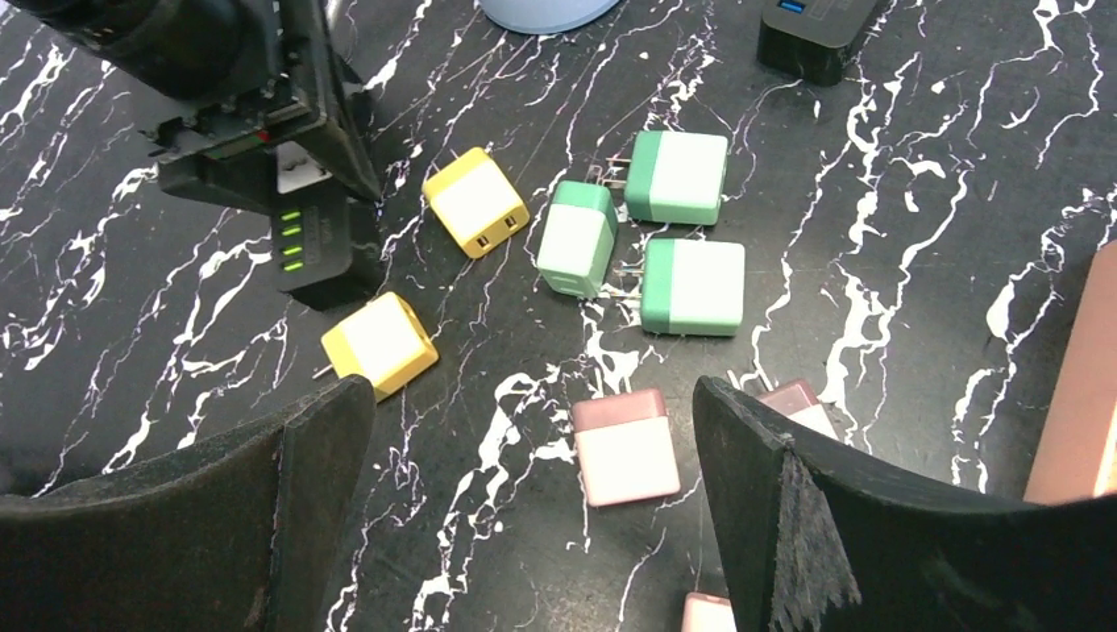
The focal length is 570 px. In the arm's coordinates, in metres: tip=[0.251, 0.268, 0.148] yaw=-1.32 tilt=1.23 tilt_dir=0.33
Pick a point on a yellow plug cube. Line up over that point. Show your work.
Yellow plug cube: at (474, 200)
Going straight down, the gripper lands at: (596, 444)
Error right in the image ≈ -0.058 m
Error up in the image ≈ 0.126 m
Image right, in the arm's axes = (cos(yaw), sin(yaw)) = (cos(-1.32), sin(-1.32)) = (0.248, -0.969)
Image up, in the arm's axes = (-sin(yaw), cos(yaw)) = (0.969, 0.248)
Move = error right × image right + error up × image up = -0.058 × (0.248, -0.969) + 0.126 × (0.969, 0.248) = (0.108, 0.087) m
Target = tip + move = (0.251, 0.268) + (0.108, 0.087) = (0.359, 0.355) m
Distance to move = √(0.108² + 0.087²) = 0.139 m
Lined up already (within 0.02 m)? 0.139 ≥ 0.02, so no
